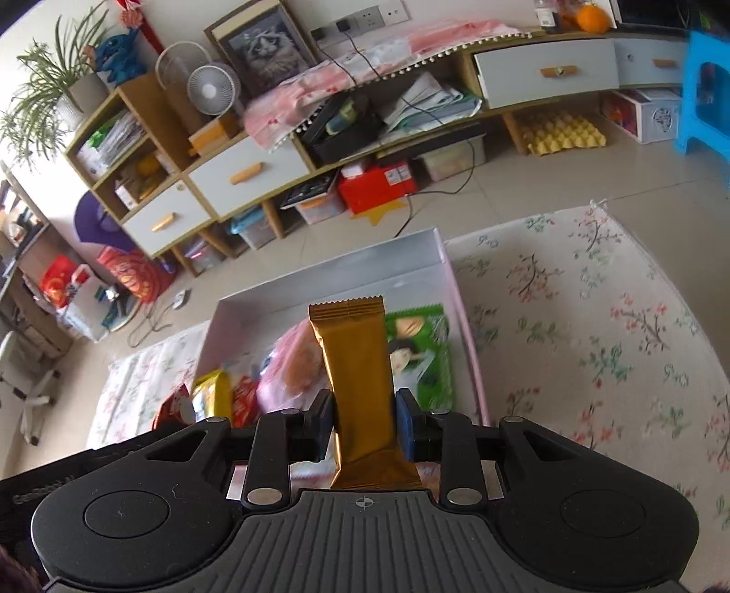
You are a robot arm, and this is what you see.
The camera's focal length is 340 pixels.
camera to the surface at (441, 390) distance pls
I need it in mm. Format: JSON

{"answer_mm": 202}

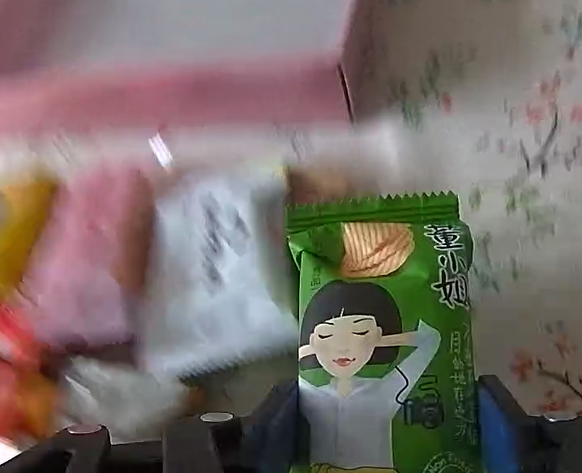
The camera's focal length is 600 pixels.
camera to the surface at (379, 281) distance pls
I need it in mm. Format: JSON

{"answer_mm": 124}

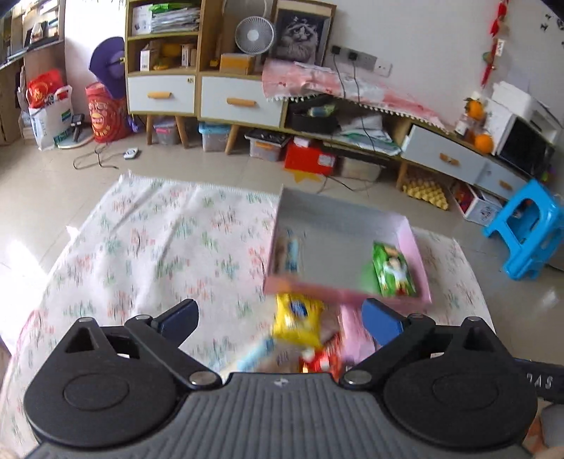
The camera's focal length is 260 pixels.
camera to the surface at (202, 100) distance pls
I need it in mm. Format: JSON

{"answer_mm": 983}

